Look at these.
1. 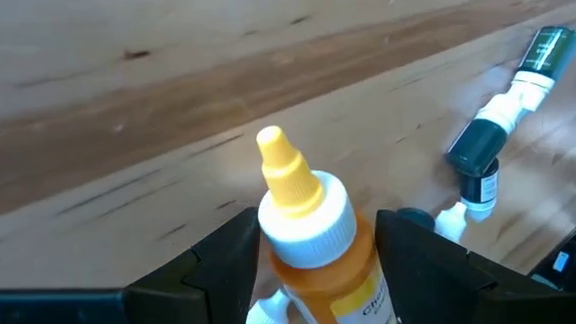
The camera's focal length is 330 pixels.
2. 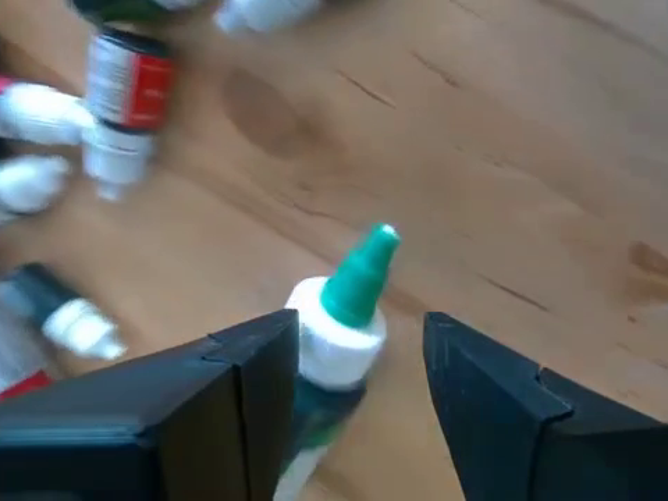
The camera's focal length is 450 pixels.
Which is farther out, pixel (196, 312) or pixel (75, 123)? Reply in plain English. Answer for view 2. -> In terms of distance to the camera, between pixel (196, 312) and pixel (75, 123) the larger belongs to pixel (196, 312).
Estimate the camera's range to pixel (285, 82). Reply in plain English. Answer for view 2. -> Seen from the camera, pixel (285, 82) lies at a depth of 123 mm.
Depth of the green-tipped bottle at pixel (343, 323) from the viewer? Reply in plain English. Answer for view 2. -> The green-tipped bottle at pixel (343, 323) is at a depth of 118 mm.
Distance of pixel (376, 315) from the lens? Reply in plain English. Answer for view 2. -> Looking through the camera, pixel (376, 315) is about 128 mm away.
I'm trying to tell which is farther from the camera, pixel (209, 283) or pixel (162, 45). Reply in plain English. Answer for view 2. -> Comparing pixel (209, 283) with pixel (162, 45), the object at greater depth is pixel (209, 283).
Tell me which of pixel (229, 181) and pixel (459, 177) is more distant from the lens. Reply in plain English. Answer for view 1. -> Between pixel (229, 181) and pixel (459, 177), the object deeper in the scene is pixel (459, 177).
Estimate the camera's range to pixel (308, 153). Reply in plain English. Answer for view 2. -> The camera is separated from pixel (308, 153) by 128 mm.
